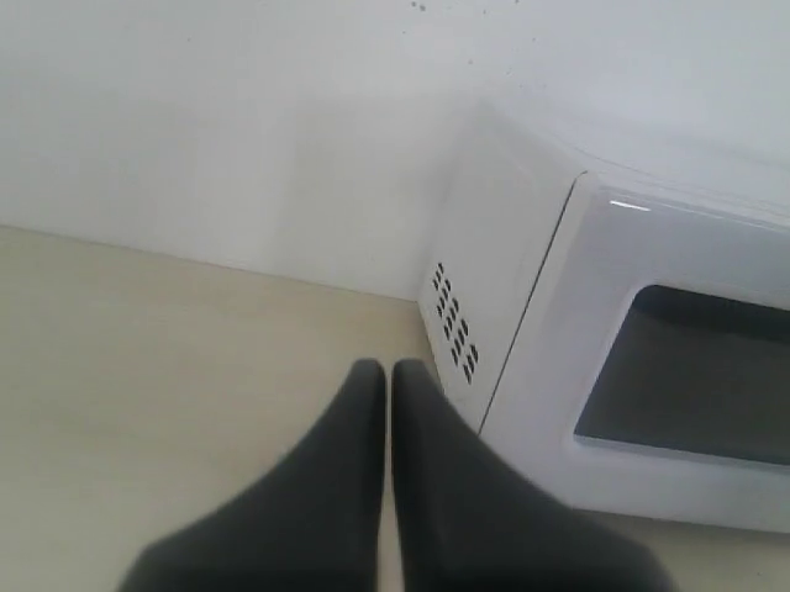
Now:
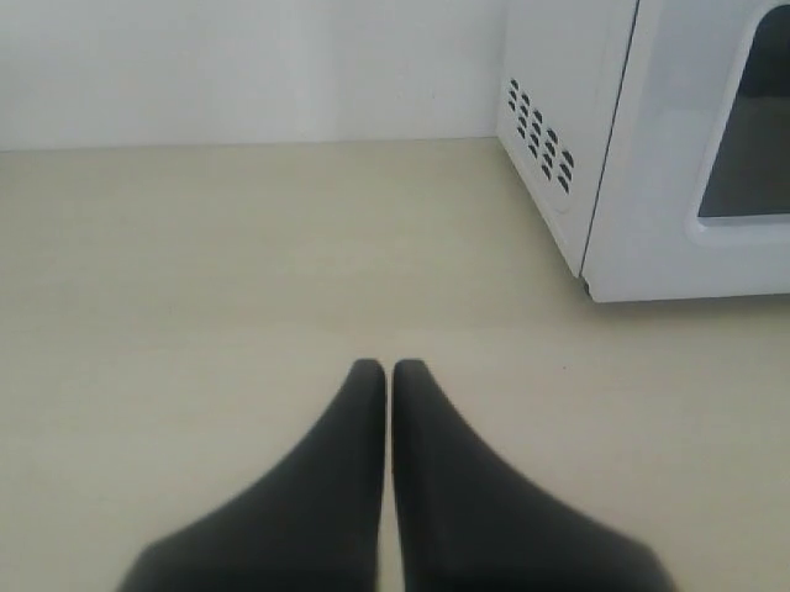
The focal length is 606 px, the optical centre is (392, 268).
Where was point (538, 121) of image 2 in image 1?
[455, 308]
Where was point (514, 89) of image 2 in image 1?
[439, 271]
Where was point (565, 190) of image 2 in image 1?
[467, 380]
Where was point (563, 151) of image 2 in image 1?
[471, 344]
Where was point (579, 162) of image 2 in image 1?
[482, 360]
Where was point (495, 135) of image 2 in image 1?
[417, 300]
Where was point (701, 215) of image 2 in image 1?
[576, 432]
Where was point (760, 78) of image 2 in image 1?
[633, 334]
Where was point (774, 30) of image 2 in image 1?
[647, 301]
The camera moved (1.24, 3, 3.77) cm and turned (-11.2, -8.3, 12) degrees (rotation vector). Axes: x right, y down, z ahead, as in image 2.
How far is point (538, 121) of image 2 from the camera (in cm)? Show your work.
Match in image 1: (455, 308)
Lens distortion: small
Without the rotation = (455, 308) rotated by (11.2, 8.3, -12) degrees = (541, 165)
Shift in y = 165 − 121 = 44 px
Pixels from centre = 165 − 268 = -103 px
Depth = (focal length × move down − pixels from centre × move ahead) / shift = (606 × 3 − (-103) × 3.77) / 44 = (1818 − (-388.31)) / 44 = 2206.31 / 44 = 50.1 cm
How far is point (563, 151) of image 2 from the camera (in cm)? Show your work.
Match in image 1: (471, 344)
Lens distortion: small
Without the rotation = (471, 344) rotated by (11.2, 8.3, -12) degrees = (564, 198)
Shift in y = 198 − 151 = 47 px
Pixels from centre = 198 − 268 = -70 px
Depth = (focal length × move down − pixels from centre × move ahead) / shift = (606 × 3 − (-70) × 3.77) / 47 = (1818 − (-263.9)) / 47 = 2081.9 / 47 = 44.3 cm
